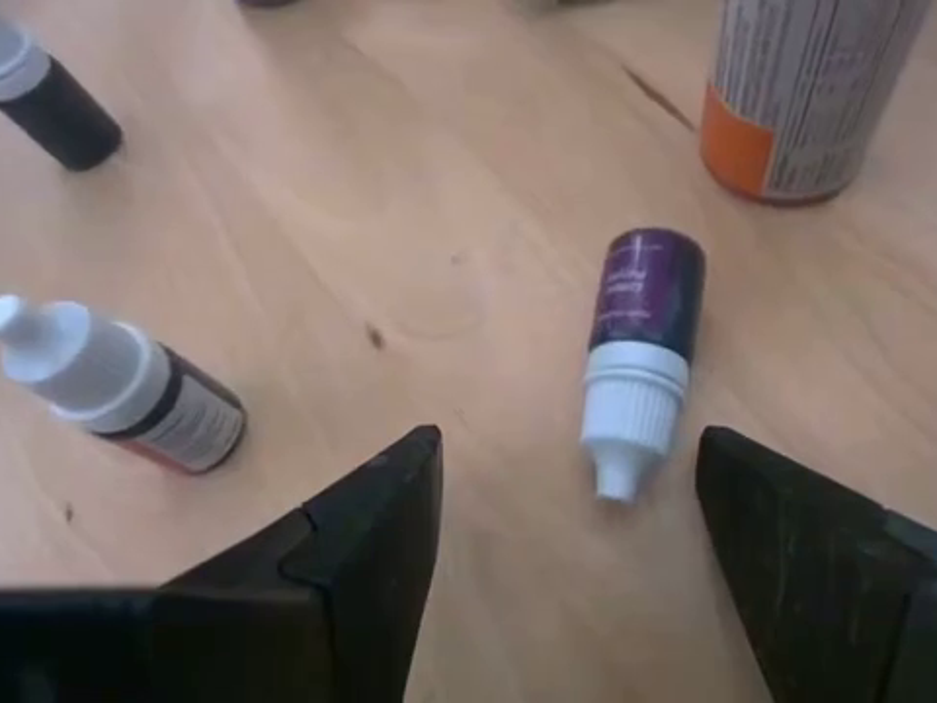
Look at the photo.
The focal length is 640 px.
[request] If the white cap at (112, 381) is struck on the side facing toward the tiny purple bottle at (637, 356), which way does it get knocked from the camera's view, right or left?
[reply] left
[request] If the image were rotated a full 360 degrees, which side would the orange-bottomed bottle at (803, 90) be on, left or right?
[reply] right
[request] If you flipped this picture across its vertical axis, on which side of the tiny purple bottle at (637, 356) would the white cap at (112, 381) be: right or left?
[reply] right
